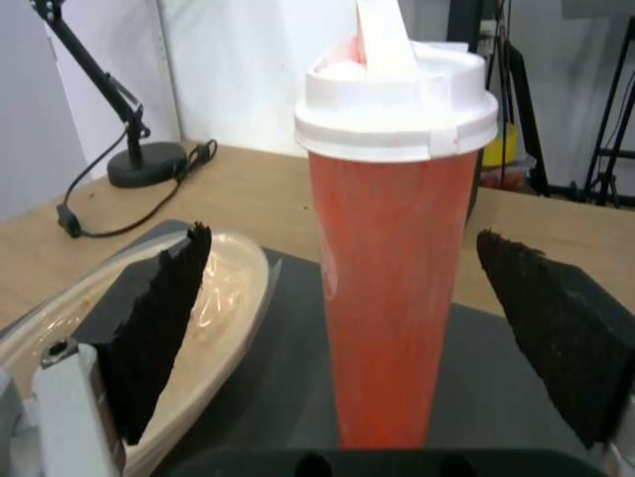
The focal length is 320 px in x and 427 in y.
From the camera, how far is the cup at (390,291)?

139 mm

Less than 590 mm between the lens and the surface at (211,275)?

yes

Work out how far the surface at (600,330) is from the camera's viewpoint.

74 mm

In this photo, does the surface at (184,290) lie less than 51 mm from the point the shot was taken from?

no

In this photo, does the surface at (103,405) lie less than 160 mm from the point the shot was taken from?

yes

